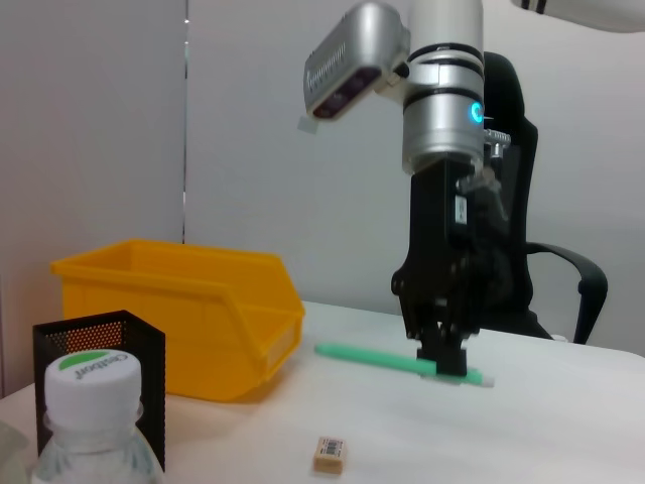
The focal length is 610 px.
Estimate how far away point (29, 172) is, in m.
0.617
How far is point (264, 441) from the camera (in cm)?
51.8
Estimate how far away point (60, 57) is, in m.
0.646
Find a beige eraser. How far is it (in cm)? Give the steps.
Position in the image: (331, 453)
Edges: (315, 453), (345, 458)
Size in pixels = √((345 − 315)² + (458 − 453)²) = 30 px
Real size ≈ 2.3 cm
Depth = focal length × real size ÷ size in pixels = 610 × 2.3 ÷ 30 = 46.8 cm
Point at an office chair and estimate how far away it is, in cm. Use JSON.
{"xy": [521, 222], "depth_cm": 184.8}
